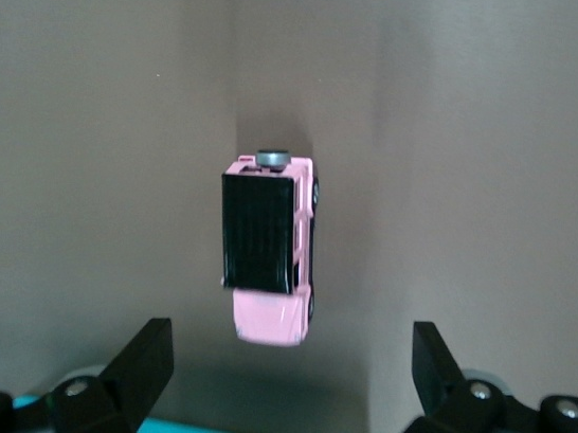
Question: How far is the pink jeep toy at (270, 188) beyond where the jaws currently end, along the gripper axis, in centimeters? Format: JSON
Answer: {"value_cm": 1.1}

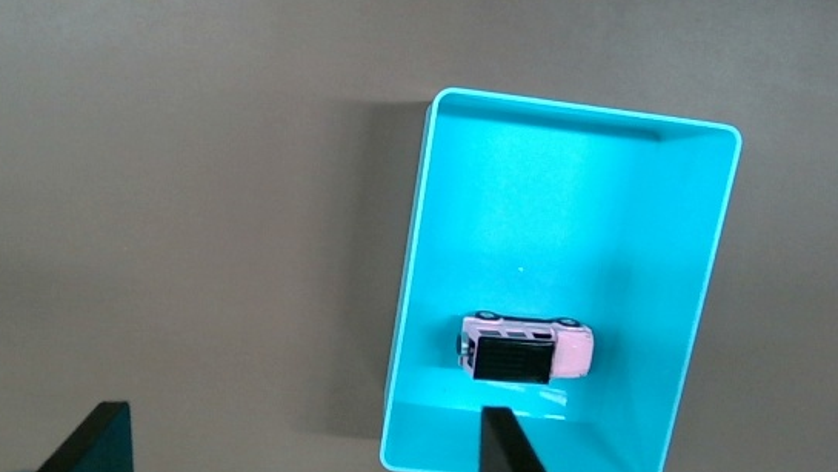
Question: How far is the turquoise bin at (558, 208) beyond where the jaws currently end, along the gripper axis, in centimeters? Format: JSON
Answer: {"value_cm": 37.6}

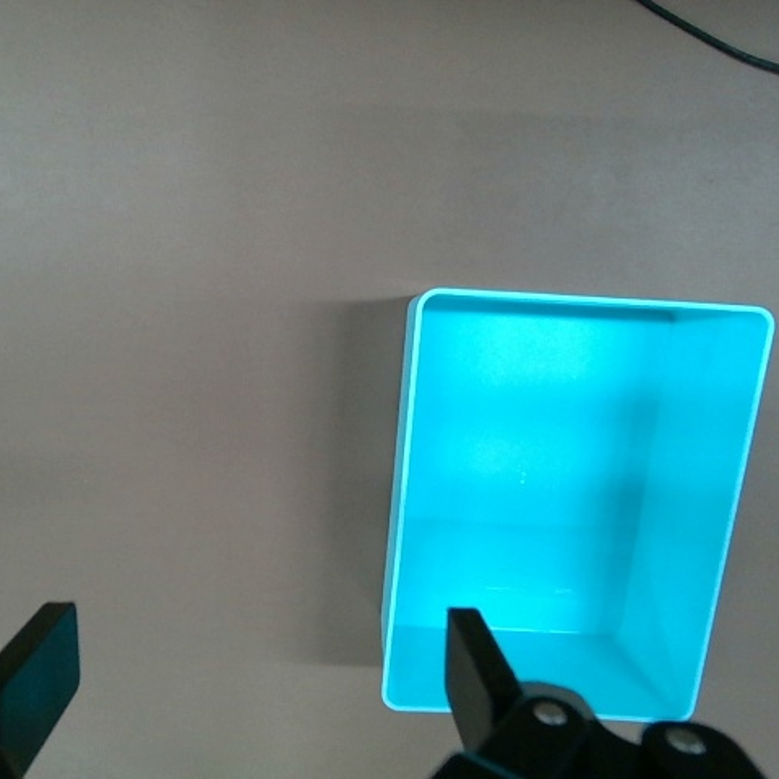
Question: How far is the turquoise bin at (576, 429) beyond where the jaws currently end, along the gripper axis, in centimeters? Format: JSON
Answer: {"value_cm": 34.4}

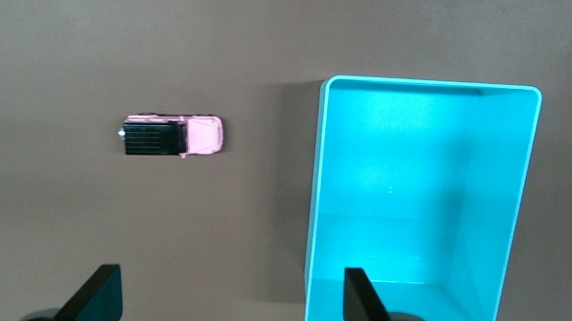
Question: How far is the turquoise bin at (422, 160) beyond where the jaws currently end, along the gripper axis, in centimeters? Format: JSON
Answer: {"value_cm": 34.4}

